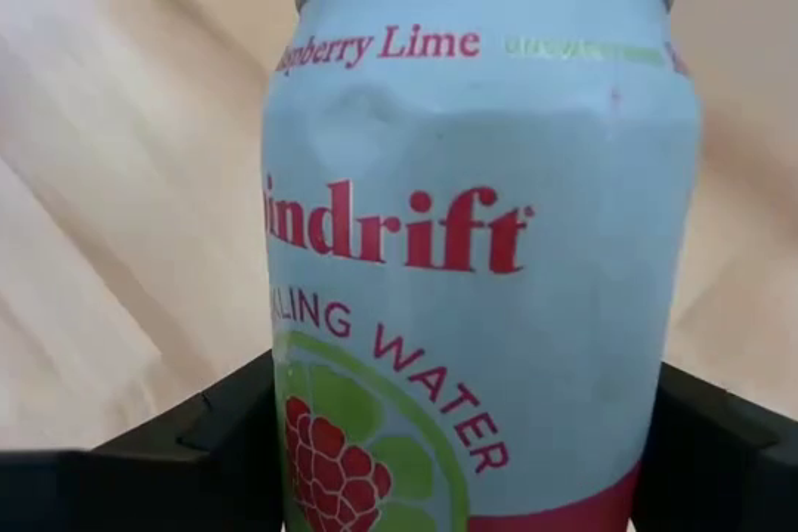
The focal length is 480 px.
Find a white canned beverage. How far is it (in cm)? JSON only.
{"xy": [481, 127], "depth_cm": 5.4}
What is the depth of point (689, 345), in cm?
20.7
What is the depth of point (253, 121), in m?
0.25
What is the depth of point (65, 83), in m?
0.26
